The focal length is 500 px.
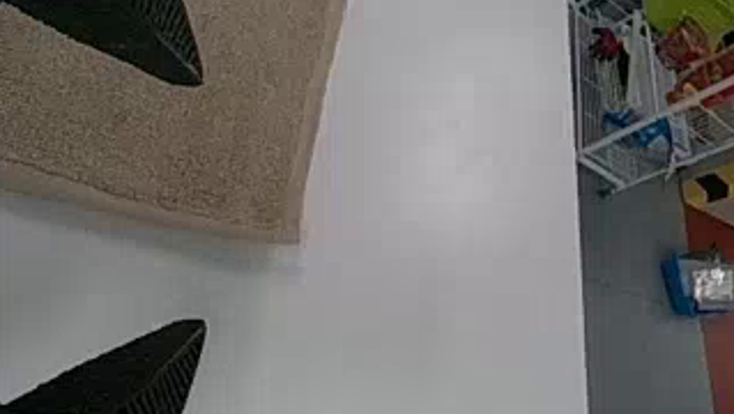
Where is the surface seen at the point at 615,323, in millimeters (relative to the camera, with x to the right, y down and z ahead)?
(802, 375, 1560)

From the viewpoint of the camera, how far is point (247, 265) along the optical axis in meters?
0.246

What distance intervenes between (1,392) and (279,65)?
0.197 metres

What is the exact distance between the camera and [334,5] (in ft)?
1.063

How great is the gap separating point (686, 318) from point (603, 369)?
0.556 meters

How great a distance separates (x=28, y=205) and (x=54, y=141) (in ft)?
0.100

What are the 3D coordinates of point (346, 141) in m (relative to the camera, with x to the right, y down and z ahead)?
(-0.012, -0.039, 0.296)

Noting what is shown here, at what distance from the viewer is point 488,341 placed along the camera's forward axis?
0.298 m

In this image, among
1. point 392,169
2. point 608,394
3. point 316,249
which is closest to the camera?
point 316,249

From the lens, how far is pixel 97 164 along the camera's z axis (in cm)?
22.8

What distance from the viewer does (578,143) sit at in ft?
5.262

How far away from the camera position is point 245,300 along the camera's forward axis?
240 mm

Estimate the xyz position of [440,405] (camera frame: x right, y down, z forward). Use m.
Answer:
(0.040, 0.108, 0.270)

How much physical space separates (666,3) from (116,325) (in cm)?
175.6

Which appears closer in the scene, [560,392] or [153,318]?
[153,318]

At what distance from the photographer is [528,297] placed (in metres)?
0.324

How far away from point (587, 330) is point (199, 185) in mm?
1501

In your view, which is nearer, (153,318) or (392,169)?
(153,318)

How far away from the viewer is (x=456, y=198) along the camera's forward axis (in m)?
0.322

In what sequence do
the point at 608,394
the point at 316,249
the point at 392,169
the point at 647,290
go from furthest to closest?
the point at 647,290 → the point at 608,394 → the point at 392,169 → the point at 316,249

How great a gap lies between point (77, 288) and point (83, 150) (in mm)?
61

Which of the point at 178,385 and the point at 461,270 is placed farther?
the point at 461,270

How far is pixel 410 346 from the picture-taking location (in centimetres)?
27.3
